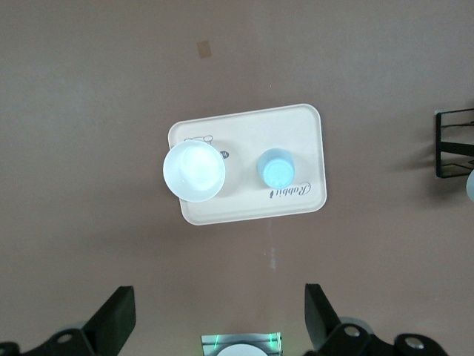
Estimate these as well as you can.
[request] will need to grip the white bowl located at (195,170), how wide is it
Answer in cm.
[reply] About 11.7 cm.
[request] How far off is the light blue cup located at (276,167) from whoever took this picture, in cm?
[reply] About 50.3 cm.
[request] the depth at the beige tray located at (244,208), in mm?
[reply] About 610 mm.
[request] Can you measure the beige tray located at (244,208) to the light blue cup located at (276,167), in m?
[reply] About 0.144 m.
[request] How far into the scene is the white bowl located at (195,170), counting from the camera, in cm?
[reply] About 58.2 cm.
